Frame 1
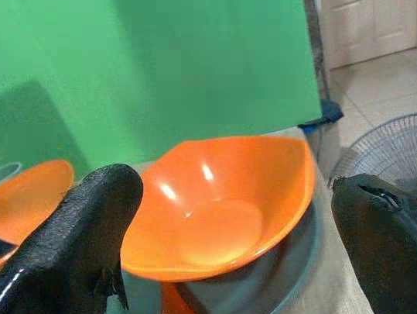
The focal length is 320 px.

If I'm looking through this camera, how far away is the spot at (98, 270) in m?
0.073
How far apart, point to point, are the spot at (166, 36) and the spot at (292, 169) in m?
0.251
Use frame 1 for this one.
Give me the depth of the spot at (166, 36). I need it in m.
0.408
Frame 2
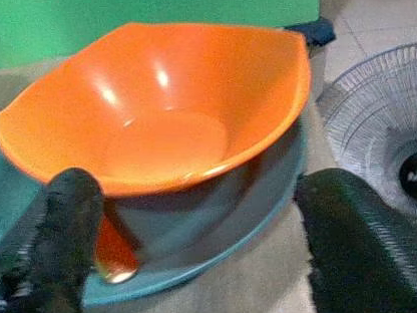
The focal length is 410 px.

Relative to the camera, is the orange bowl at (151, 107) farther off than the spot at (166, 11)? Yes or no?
No
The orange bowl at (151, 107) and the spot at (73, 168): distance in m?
0.214
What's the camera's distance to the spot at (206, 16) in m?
0.431
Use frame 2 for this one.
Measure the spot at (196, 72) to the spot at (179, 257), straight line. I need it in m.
0.149
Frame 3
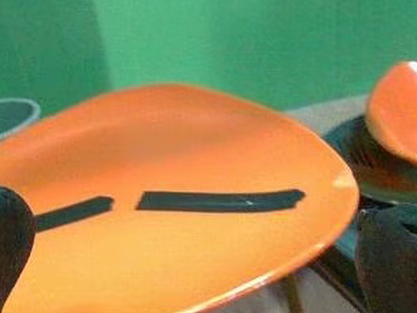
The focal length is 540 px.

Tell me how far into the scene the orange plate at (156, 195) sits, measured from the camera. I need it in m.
0.269
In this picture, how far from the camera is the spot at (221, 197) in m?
0.259
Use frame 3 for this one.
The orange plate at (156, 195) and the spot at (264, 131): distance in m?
0.082
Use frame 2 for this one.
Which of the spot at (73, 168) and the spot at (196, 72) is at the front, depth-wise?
spot at (73, 168)
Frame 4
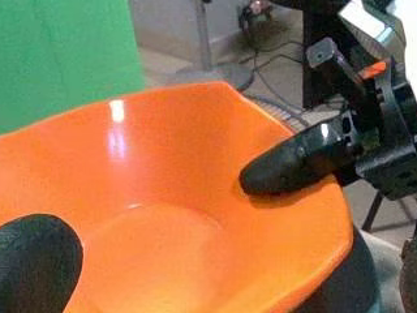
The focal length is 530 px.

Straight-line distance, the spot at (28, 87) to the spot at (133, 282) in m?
0.214
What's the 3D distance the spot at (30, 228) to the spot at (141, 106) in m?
0.265
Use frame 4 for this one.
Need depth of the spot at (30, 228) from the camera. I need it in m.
0.086
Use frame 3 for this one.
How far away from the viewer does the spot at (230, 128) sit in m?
0.332
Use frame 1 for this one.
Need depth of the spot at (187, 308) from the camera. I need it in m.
0.224
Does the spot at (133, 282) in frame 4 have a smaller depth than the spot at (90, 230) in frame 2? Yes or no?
No
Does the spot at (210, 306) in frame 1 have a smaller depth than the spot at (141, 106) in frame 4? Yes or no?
Yes
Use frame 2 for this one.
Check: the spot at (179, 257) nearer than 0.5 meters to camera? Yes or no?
Yes
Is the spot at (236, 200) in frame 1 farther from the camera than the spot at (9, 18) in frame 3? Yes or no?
No
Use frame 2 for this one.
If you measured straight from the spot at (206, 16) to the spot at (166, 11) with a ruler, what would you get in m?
0.043
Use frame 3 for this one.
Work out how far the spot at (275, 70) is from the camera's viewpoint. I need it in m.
0.506
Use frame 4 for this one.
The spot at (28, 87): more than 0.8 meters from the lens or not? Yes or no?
No
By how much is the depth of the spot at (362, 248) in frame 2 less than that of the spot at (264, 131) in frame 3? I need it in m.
0.242
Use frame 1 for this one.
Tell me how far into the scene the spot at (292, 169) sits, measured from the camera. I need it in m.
0.264
